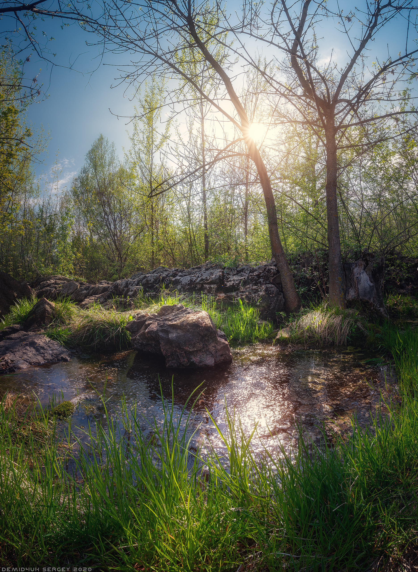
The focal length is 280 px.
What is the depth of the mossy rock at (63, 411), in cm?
319.7
